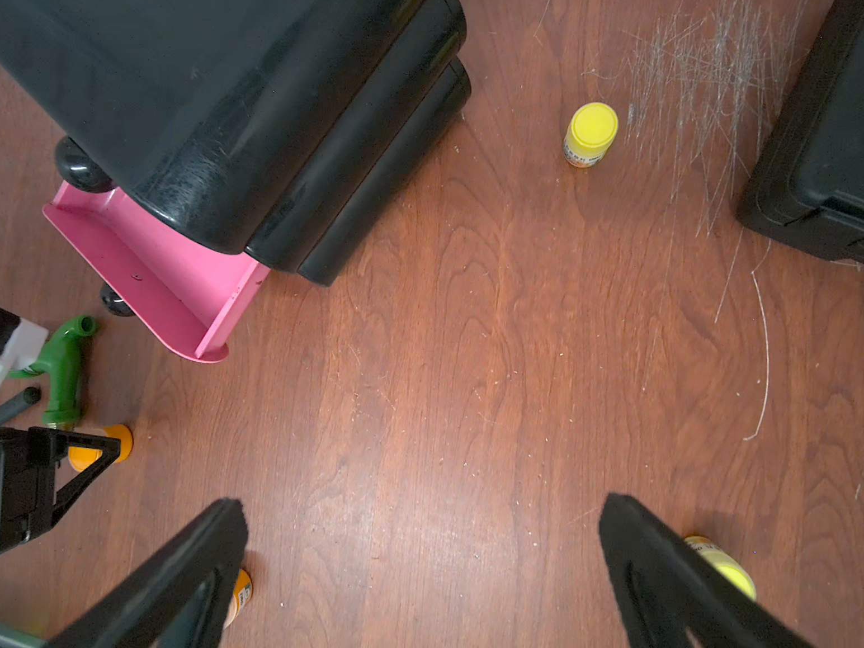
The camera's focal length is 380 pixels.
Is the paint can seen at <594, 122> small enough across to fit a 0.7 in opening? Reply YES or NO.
NO
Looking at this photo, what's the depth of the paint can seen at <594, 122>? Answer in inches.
10.9
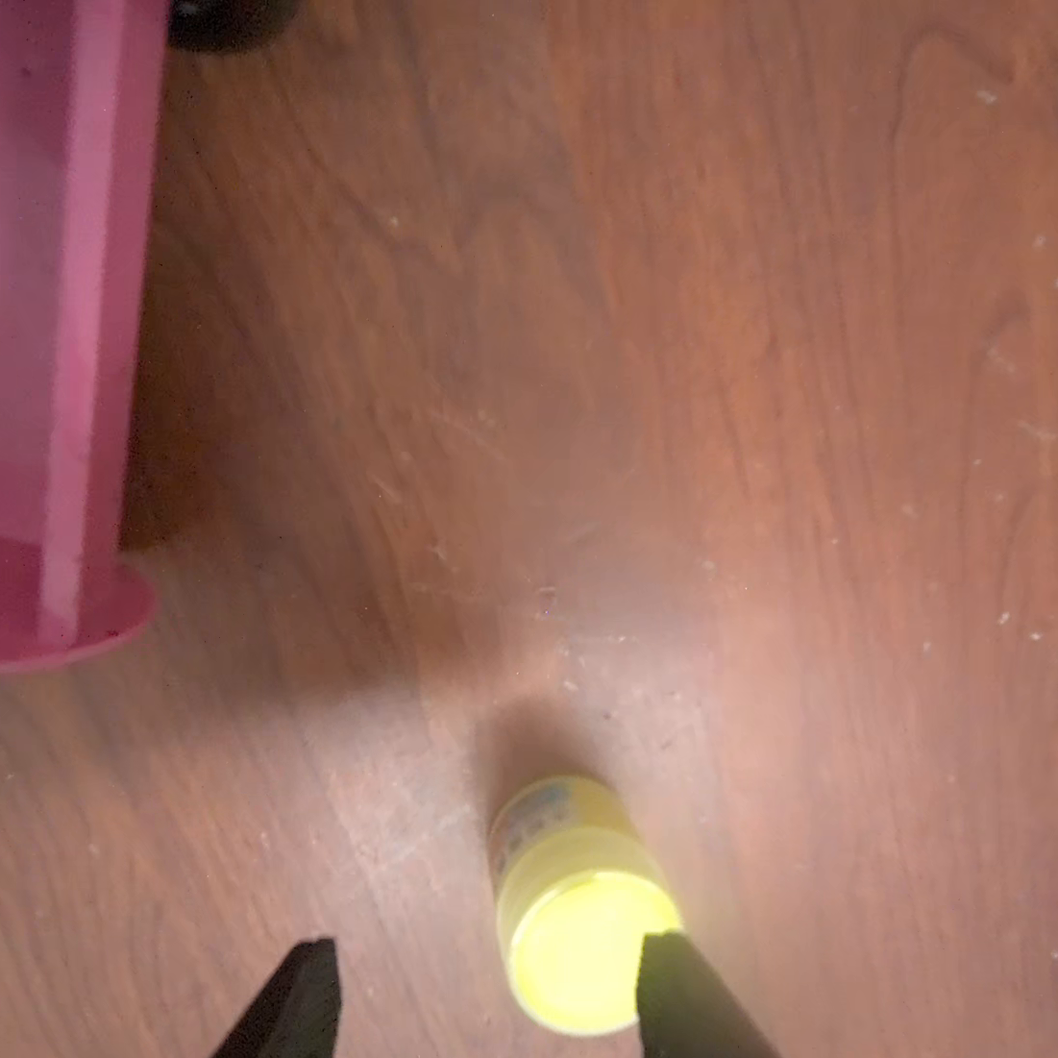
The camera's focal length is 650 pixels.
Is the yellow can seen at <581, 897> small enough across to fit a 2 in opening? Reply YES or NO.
YES
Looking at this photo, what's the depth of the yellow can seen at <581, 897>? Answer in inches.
4.5
